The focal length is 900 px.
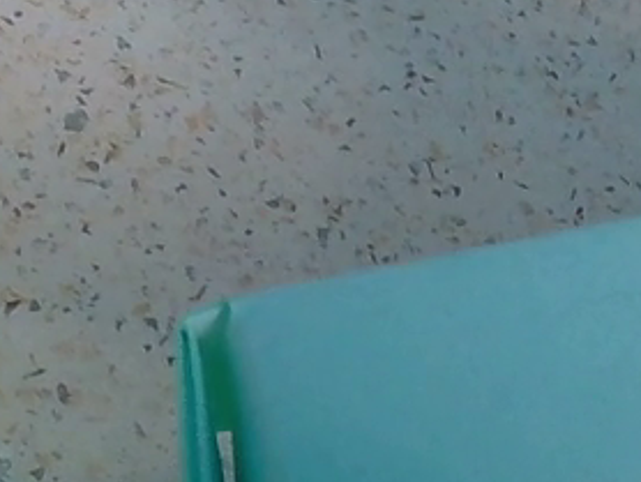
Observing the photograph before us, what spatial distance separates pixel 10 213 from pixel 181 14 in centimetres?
5.7

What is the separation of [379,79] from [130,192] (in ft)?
0.205

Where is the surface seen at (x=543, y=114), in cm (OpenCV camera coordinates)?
(5.1, -2.9, 21.4)

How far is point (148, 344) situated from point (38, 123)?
0.049m

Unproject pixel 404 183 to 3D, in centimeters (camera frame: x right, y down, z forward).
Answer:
(1.8, -1.2, 19.6)

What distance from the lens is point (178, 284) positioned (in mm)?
173

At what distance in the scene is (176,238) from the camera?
176 mm

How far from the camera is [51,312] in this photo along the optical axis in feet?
0.536

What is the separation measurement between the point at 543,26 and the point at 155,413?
13.2cm

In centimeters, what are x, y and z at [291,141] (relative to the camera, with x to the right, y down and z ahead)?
(-0.6, -2.0, 19.1)

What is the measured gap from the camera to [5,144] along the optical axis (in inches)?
6.73

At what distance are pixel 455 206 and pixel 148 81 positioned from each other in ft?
0.231

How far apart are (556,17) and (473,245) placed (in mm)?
66

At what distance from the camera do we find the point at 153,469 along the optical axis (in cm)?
16.0

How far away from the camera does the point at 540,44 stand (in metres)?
0.221

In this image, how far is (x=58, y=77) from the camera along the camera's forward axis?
179mm

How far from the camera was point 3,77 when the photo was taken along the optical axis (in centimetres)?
17.5

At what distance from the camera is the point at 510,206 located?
0.203 m
